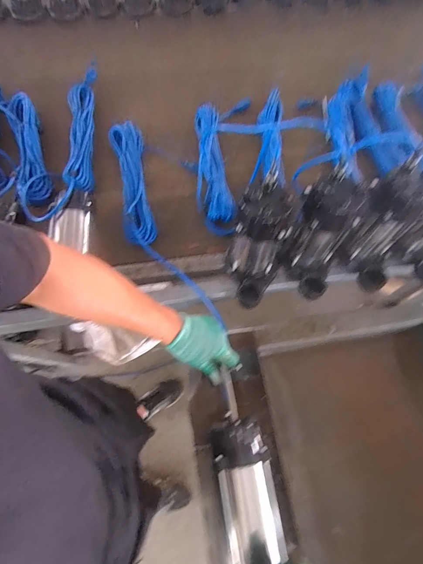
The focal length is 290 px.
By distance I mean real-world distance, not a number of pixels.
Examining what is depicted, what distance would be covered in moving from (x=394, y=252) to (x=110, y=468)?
0.703 m

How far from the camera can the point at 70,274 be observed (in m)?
0.382

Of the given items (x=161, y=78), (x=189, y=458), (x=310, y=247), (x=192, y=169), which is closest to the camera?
(x=310, y=247)

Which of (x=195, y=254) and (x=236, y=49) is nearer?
(x=195, y=254)

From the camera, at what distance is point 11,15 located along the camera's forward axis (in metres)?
1.029

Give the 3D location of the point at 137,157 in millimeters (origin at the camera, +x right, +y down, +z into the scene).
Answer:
(-199, -333, 790)

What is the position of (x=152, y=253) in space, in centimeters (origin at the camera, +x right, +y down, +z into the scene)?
(-13.8, -6.7, 69.0)

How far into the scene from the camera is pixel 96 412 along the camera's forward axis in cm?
42.3

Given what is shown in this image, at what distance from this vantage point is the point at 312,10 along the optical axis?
104.3 cm

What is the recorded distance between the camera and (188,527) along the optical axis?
3.601 ft

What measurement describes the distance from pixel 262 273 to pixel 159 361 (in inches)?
35.19

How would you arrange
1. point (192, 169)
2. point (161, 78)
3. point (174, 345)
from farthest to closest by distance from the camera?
point (161, 78)
point (192, 169)
point (174, 345)

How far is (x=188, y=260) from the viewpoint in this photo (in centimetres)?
69.8

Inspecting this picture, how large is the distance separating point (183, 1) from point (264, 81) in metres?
0.447

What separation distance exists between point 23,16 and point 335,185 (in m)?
1.259

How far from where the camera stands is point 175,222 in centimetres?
72.6

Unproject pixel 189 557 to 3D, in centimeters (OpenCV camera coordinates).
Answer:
(-8.2, 100.0, 104.7)

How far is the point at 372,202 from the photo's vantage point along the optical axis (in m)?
0.548

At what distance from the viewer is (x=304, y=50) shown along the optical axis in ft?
3.395

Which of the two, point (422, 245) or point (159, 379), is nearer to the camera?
point (422, 245)

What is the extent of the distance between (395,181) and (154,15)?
1.053 meters

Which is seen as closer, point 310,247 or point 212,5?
point 310,247

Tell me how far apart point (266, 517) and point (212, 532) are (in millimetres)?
121
